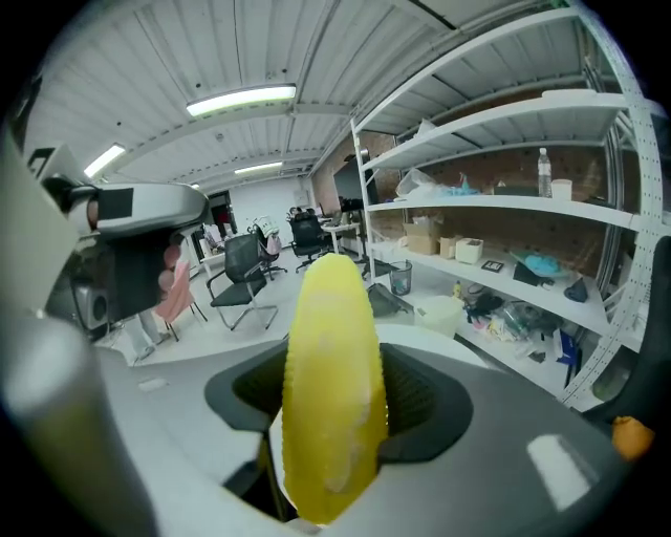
depth of the point at [302, 181] (meters):
5.0
the point at [475, 241] depth (from camera) (meters):
0.8
proximity winner the point at [389, 314] vs the point at [284, 130]:
point at [389, 314]
straight-line distance the point at [389, 314] to the point at [320, 181] (meters):
4.3
nearer to lens (the point at [320, 181] / the point at [424, 142]):
point at [424, 142]
the point at [284, 130] to the point at [344, 127] dist (meters):
1.2
